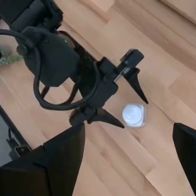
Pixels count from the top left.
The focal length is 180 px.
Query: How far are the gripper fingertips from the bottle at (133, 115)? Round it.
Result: ~24 centimeters
